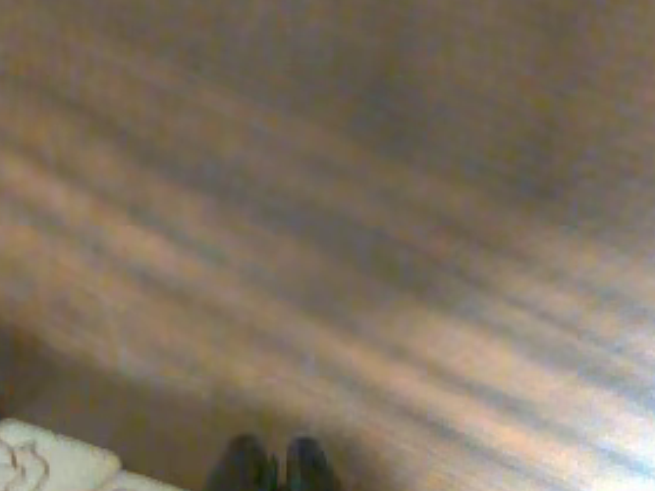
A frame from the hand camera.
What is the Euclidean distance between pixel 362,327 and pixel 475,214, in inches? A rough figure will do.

approximately 1 in

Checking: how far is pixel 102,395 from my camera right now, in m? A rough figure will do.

approximately 0.14 m

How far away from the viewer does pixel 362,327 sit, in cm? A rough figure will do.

approximately 12 cm

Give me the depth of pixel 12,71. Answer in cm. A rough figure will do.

approximately 13 cm

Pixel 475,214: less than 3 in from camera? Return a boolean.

false

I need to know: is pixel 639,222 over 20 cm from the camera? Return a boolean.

false

